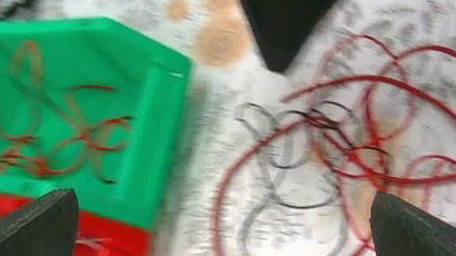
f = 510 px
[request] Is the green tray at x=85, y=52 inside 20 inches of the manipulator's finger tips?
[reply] Yes.
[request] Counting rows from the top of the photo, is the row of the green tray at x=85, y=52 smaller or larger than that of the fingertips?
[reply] Smaller.
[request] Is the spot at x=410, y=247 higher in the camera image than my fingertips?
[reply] No.
